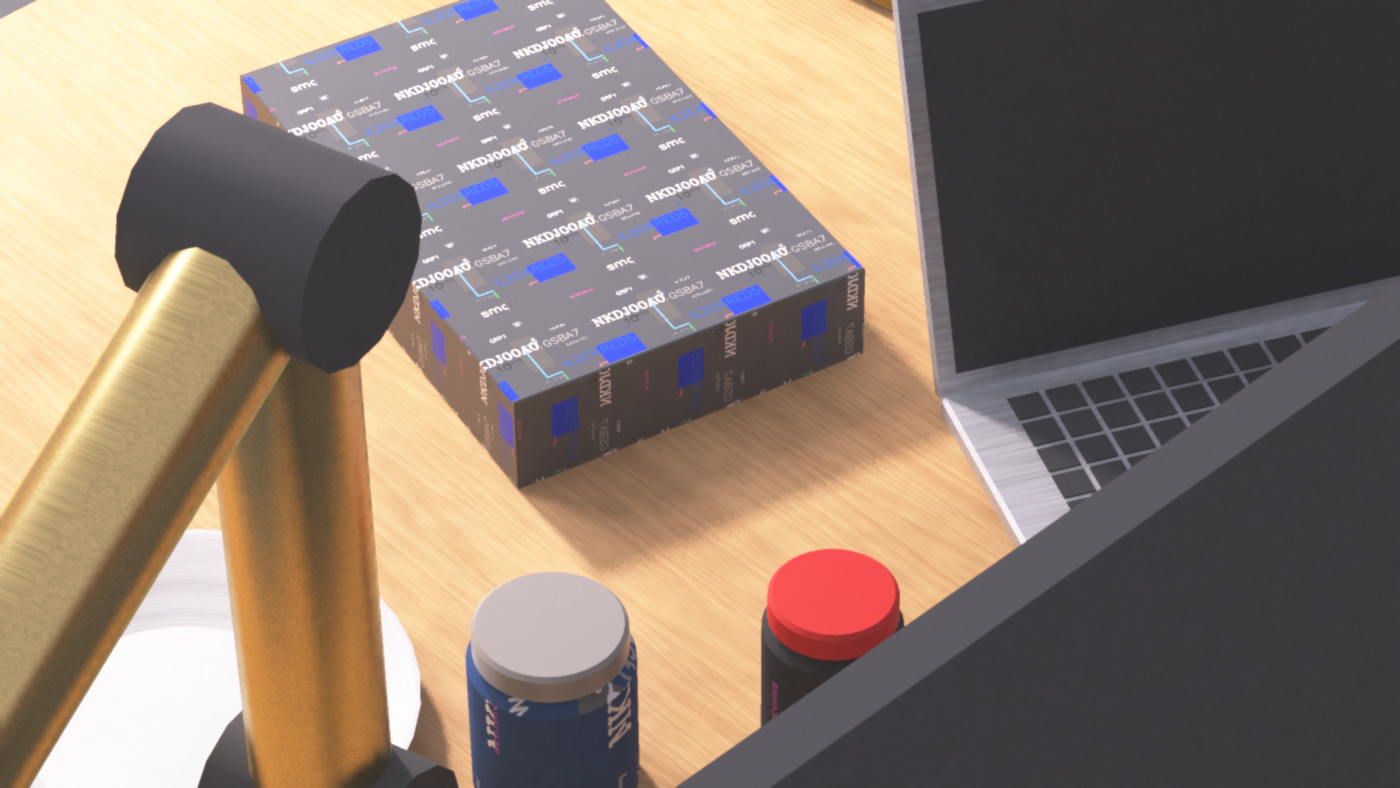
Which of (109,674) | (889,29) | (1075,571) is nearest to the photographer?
(1075,571)

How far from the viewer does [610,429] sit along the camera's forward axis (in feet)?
6.324

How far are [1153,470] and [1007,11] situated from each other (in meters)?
0.595

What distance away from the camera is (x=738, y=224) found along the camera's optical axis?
1980 mm

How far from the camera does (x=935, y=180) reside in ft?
6.284

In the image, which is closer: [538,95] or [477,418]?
[477,418]

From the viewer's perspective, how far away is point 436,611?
1859mm

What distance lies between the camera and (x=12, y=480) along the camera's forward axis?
1.927 m

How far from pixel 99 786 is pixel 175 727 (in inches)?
1.81

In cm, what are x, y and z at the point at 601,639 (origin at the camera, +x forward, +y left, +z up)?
(170.8, 4.1, -10.3)

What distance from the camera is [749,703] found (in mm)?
1814

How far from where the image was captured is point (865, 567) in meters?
1.726

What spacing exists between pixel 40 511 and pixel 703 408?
0.639 m

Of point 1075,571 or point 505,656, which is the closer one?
point 1075,571

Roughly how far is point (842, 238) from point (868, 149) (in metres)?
0.074

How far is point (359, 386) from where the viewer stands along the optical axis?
1.463 meters

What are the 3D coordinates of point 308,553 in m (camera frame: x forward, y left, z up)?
(1.486, 0.142, -0.058)

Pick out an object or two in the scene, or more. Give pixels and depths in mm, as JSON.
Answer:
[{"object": "box", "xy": [573, 227], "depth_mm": 1979}]
